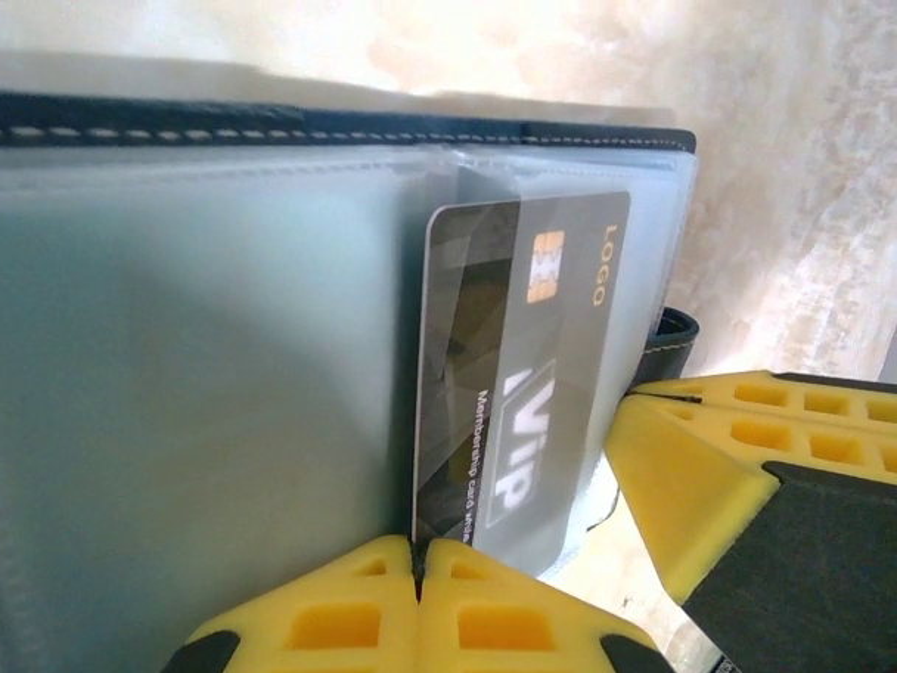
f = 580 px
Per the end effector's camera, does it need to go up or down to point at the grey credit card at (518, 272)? Up, as the camera sees it.
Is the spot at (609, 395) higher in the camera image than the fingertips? Yes.
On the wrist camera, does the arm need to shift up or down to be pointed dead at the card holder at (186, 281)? Camera frame says up.
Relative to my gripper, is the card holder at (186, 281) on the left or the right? I'm going with left.
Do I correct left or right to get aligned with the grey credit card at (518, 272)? From what I can see, right.
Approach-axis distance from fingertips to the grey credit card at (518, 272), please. Roughly 0.014 m.
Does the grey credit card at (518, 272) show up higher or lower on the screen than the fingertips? In the picture, the grey credit card at (518, 272) appears higher than the fingertips.
